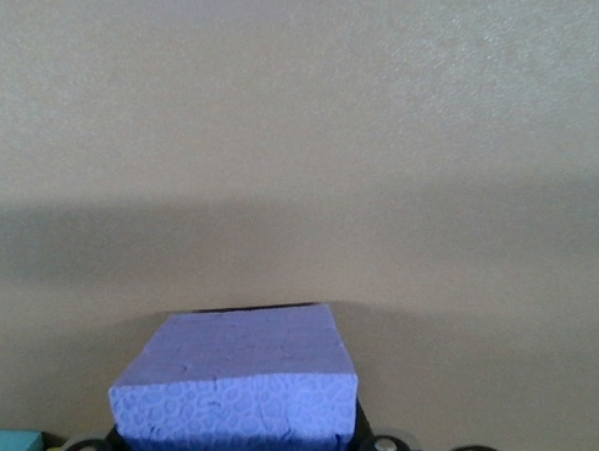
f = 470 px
how far away is the point at (147, 441) from the camera in this shot
a. 81mm
b. 117mm
b

What distance is the blue block at pixel (233, 390) from the camera at?
a. 380mm
b. 64mm
c. 116mm
d. 210mm
c

distance camera the point at (120, 302)
a. 359mm
b. 185mm
b

The point at (464, 37) is how far from the camera?
a. 84mm
b. 169mm
b

The point at (464, 37) from the blue block at pixel (233, 390), distance?
a. 70mm
b. 35mm
c. 141mm
d. 285mm
c

